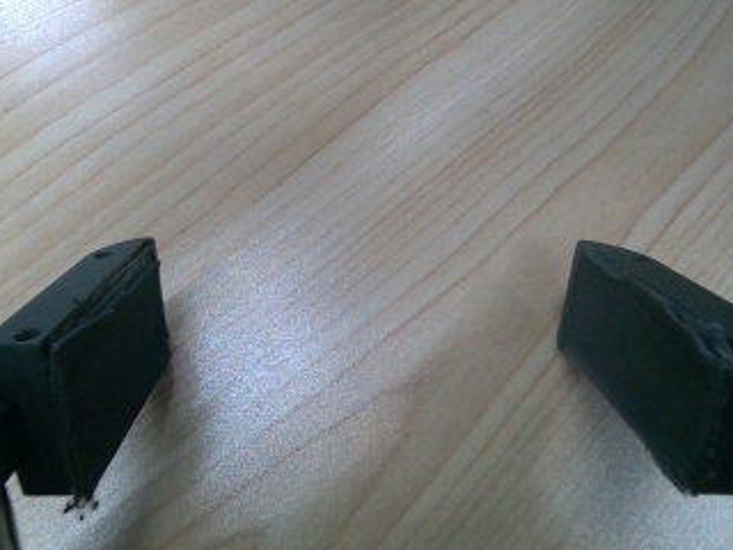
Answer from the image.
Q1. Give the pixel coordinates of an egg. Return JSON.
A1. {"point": null}

